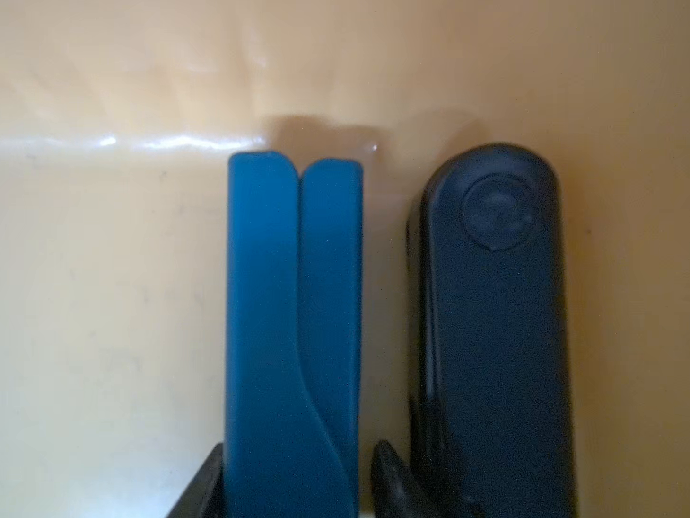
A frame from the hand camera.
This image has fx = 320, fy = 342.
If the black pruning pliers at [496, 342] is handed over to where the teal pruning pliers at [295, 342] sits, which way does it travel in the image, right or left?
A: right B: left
B
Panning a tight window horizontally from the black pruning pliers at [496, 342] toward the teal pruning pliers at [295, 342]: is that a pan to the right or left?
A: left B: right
A
